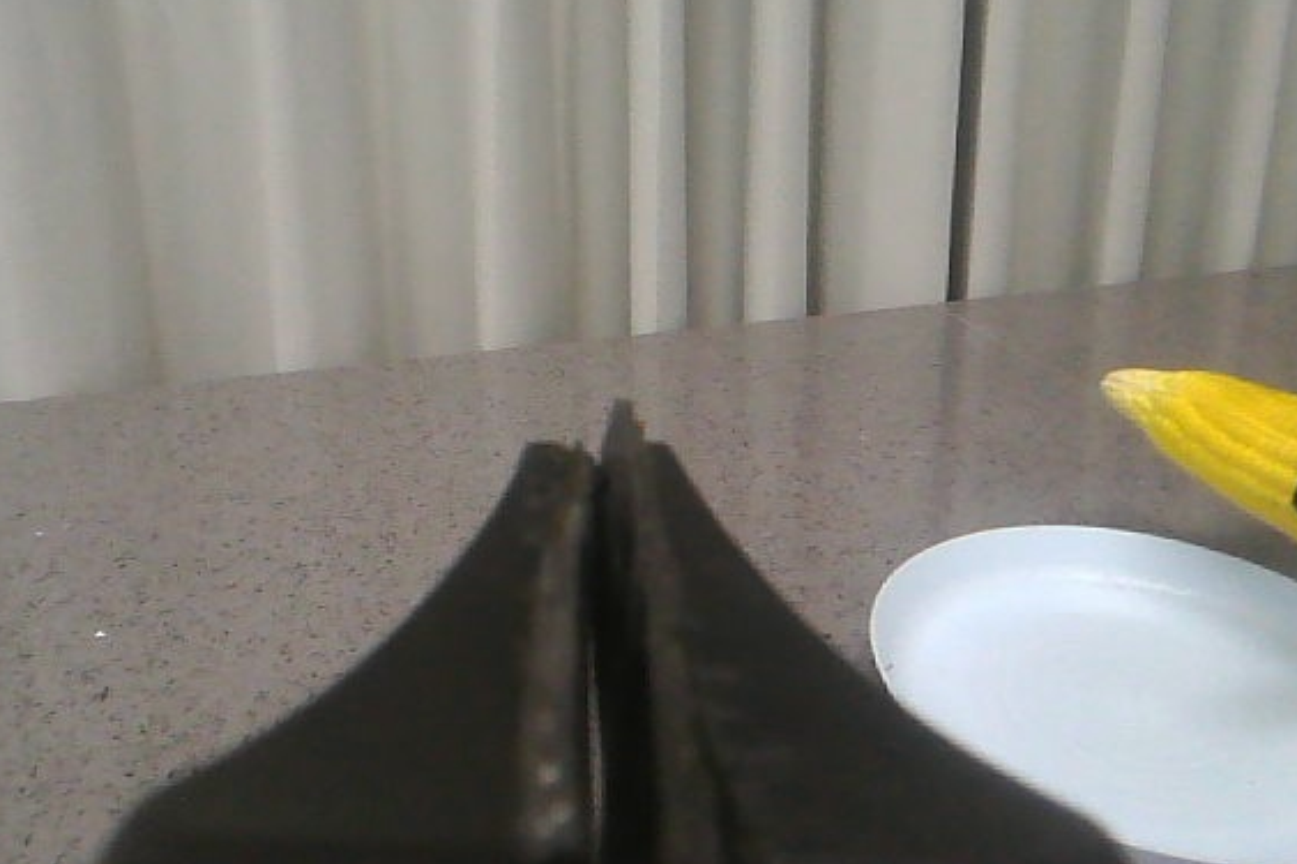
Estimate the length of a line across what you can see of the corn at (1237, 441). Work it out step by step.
Physical size ≈ 4.1 cm
Edges: (1211, 485), (1269, 388)
Apparent size = √((1269 - 1211)² + (485 - 388)²) = 113 px
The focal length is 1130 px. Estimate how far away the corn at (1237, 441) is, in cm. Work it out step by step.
Distance = focal length · physical size / apparent size = 1130 · 4.1 / 113 = 41.0 cm
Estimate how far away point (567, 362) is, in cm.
74.6
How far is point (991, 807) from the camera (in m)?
0.060
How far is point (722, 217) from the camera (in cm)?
81.1
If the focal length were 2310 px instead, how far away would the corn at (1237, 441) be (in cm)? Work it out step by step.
Distance = focal length · physical size / apparent size = 2310 · 4.1 / 113 = 83.8 cm
